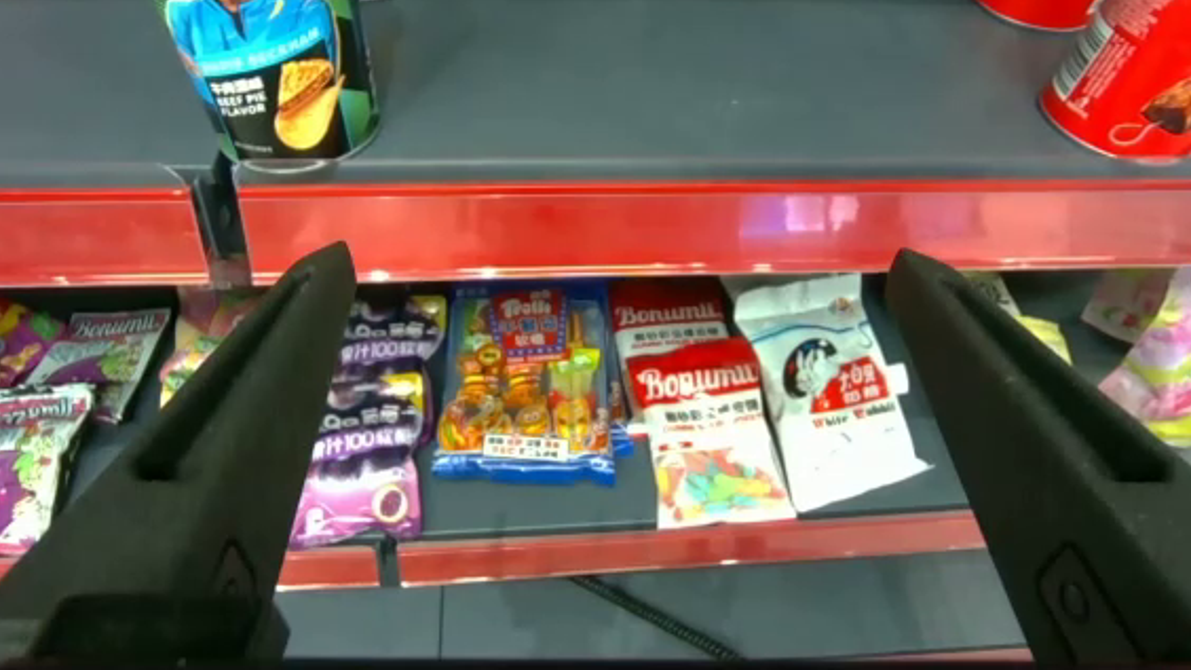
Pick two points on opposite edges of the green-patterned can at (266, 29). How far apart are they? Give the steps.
True span ≈ 6.2 cm
Edges: (176, 46), (357, 12)
Span in the image = √((357 − 176)² + (46 − 12)²) = 184 px
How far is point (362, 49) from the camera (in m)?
0.263
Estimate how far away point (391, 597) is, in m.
0.926
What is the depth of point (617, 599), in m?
0.931
